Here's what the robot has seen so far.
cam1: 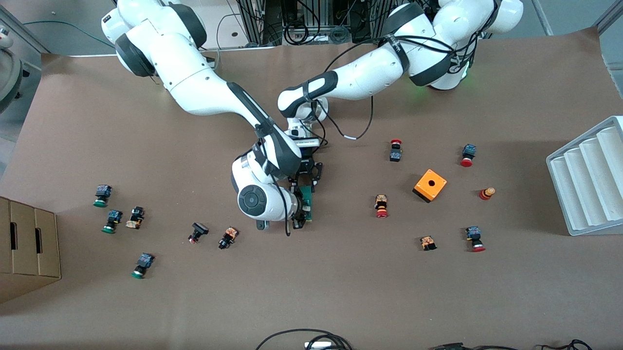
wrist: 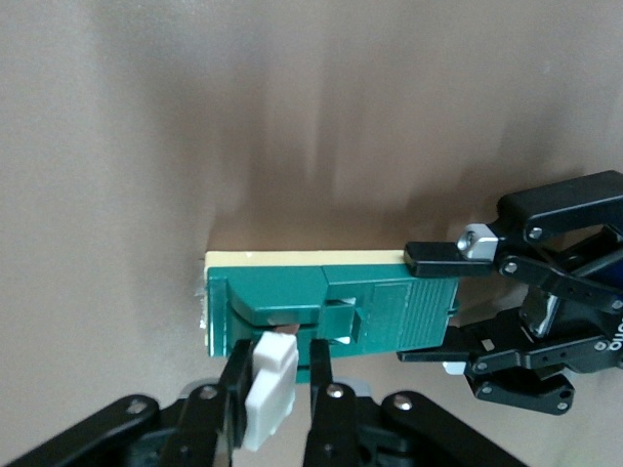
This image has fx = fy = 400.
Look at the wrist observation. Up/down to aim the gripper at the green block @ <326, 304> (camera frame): up
